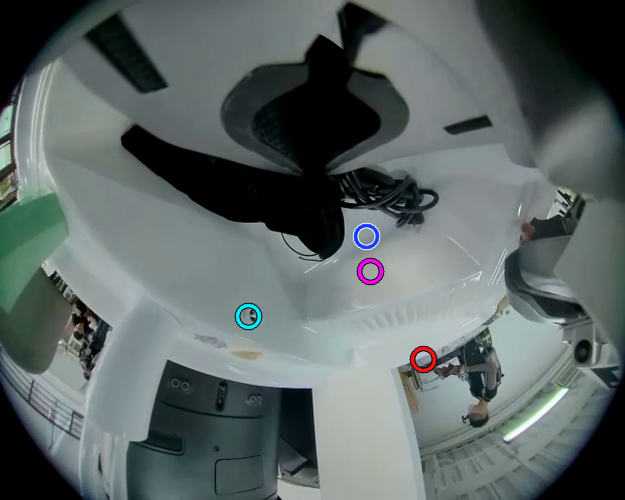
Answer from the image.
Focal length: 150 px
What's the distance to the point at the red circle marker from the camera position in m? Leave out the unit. 0.428
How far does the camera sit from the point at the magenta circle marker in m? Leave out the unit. 0.211
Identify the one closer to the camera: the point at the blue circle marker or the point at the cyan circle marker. point at the cyan circle marker
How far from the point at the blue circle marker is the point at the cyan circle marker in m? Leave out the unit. 0.199
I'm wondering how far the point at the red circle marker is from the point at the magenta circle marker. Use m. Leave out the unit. 0.597
